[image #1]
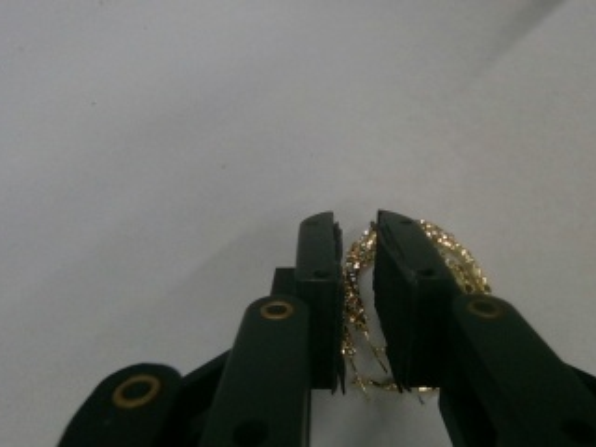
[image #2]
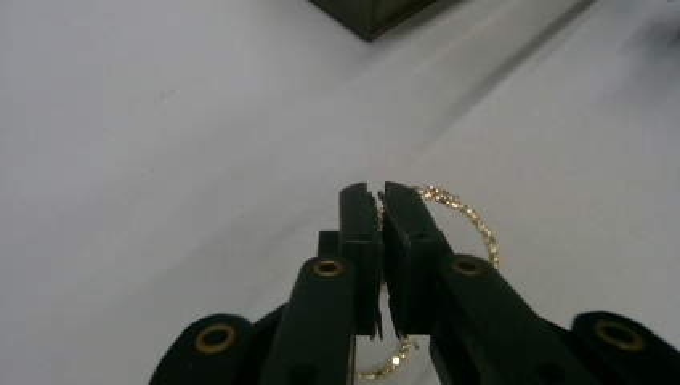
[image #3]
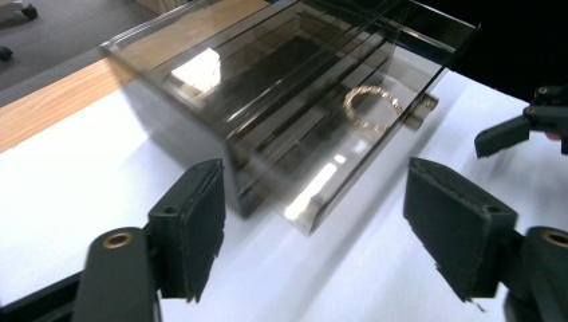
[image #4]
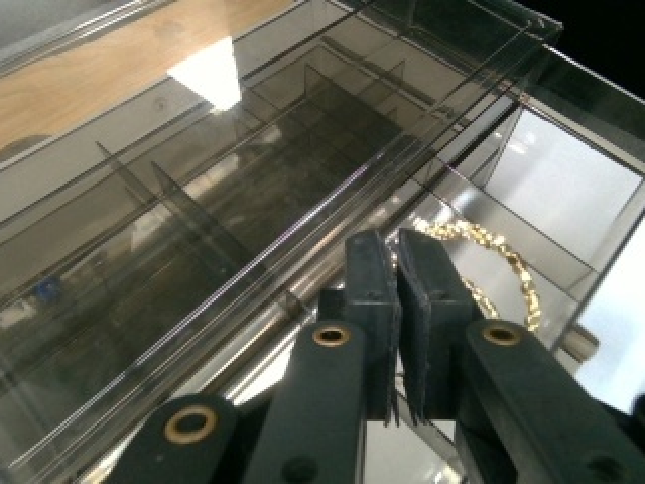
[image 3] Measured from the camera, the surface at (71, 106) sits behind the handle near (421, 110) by 13.6 cm.
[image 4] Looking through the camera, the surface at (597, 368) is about 20.5 cm away.
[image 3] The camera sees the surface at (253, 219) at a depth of 24.2 cm.
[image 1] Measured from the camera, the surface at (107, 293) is 11.6 cm away.
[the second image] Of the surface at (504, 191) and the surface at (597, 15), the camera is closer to the surface at (504, 191).
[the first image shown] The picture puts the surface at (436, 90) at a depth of 14.9 cm.
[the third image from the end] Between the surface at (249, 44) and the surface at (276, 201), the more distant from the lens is the surface at (249, 44).
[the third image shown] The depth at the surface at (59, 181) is 25.5 cm.
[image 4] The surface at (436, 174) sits 17.1 cm from the camera.
